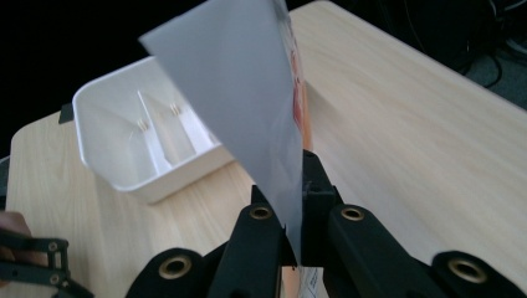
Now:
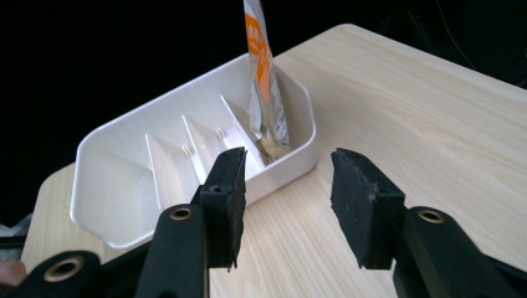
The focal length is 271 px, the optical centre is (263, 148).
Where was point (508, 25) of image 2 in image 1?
[457, 17]
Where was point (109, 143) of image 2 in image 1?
[102, 97]
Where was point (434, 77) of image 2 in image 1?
[395, 59]
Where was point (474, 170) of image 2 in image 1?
[418, 137]
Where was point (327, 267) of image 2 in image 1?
hidden
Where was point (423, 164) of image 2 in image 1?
[381, 131]
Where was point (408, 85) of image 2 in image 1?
[374, 64]
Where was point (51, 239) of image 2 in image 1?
[37, 188]
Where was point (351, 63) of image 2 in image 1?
[327, 40]
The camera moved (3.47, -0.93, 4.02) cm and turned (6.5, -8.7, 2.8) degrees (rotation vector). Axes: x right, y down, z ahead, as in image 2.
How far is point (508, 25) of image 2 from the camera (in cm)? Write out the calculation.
In image 1: (457, 17)
Lens distortion: small
Corrected for the turn = (457, 17) rotated by (-6.5, 8.7, -2.8) degrees = (507, 28)
Parallax in y = 28 − 25 = 3 px, too small to triangulate
Depth ≈ 95.2 cm
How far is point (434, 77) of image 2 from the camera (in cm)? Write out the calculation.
In image 1: (395, 59)
Lens distortion: small
Corrected for the turn = (395, 59) rotated by (-6.5, 8.7, -2.8) degrees = (441, 78)
Parallax in x = 441 − 434 = 7 px, too small to triangulate
Depth ≈ 34.1 cm
